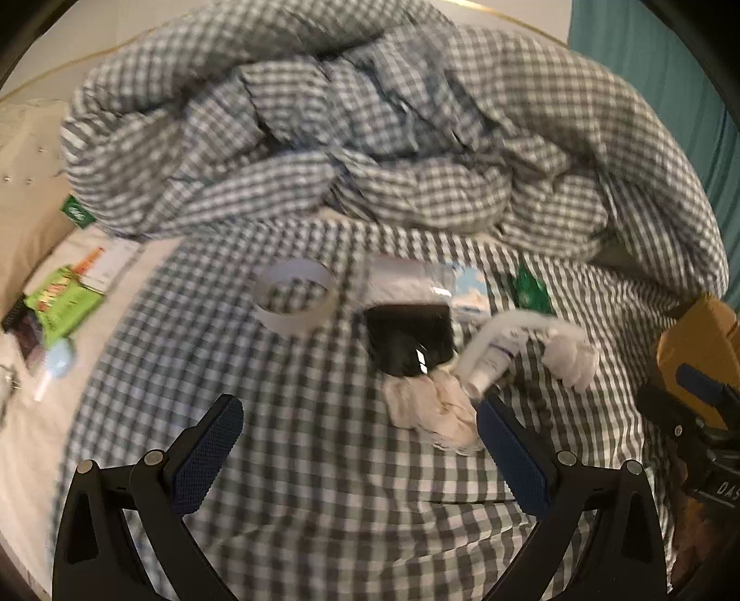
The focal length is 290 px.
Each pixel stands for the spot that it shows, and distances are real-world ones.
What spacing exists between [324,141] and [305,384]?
312 mm

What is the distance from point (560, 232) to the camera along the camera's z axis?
13.17 inches

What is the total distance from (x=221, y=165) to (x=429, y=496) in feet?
1.46

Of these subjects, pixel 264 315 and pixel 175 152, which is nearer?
pixel 264 315

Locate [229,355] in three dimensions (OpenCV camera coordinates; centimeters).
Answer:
(-11.9, 3.5, 24.0)

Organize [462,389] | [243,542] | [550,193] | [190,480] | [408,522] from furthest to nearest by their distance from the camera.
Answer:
1. [550,193]
2. [462,389]
3. [408,522]
4. [243,542]
5. [190,480]

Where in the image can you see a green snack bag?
[64, 301]

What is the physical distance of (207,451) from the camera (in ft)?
0.25

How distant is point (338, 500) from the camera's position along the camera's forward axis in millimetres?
169

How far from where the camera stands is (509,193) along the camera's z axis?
13.54 inches

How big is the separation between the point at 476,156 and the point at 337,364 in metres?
0.31

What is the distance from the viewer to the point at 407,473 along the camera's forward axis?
0.608ft

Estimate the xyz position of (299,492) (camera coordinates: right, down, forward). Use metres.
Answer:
(-0.043, 0.126, 0.174)

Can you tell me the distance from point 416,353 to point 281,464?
0.433 feet

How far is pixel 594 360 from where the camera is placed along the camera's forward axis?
21.1 centimetres

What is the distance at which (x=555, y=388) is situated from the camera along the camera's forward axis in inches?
9.36

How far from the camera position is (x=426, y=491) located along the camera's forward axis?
0.18 meters

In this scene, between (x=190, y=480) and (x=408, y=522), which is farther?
(x=408, y=522)
